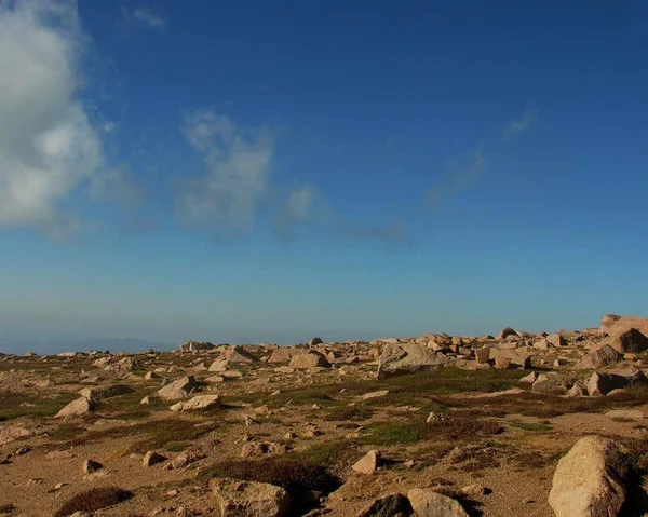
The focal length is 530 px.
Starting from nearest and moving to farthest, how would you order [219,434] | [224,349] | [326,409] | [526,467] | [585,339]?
[526,467] < [219,434] < [326,409] < [585,339] < [224,349]

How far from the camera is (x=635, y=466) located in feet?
49.3

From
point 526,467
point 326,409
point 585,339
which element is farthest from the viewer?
point 585,339

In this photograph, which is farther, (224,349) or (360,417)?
(224,349)

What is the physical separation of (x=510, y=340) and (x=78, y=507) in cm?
6422

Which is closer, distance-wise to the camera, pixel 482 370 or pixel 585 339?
pixel 482 370

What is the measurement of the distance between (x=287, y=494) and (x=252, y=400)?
1757 cm

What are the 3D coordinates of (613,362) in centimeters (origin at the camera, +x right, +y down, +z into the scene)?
(2405, 860, 4362)

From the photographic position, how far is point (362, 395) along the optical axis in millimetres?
33156

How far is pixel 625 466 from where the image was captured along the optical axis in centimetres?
1469

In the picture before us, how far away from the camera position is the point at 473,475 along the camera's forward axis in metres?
16.8

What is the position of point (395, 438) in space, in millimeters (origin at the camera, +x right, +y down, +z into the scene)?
(2910, 7308, 21312)

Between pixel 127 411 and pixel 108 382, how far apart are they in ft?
65.1

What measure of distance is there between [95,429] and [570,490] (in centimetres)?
2405

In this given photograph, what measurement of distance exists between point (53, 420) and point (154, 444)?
40.8ft

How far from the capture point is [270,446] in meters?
21.3

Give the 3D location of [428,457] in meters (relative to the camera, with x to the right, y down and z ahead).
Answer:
(3.72, 7.10, 18.80)

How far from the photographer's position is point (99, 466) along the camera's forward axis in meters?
21.6

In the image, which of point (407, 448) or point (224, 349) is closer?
point (407, 448)

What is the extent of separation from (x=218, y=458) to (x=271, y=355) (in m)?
40.3

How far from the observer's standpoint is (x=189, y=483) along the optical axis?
59.7 ft

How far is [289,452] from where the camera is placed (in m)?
20.5

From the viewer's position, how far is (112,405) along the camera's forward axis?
35125 mm
